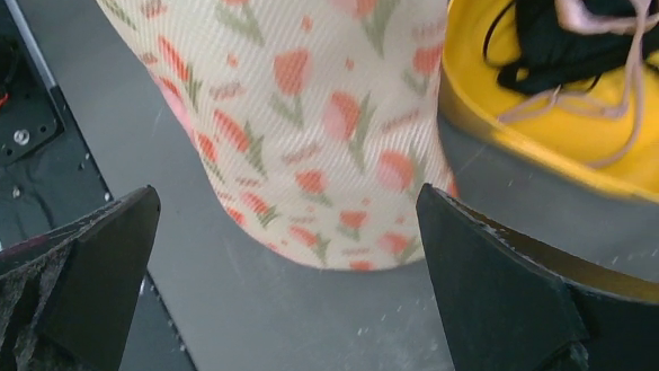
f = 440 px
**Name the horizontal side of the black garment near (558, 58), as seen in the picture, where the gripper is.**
left

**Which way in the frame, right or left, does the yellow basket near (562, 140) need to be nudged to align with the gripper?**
left

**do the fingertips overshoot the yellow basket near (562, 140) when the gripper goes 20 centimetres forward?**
Yes.

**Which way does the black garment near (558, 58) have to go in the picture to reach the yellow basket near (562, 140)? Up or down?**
down

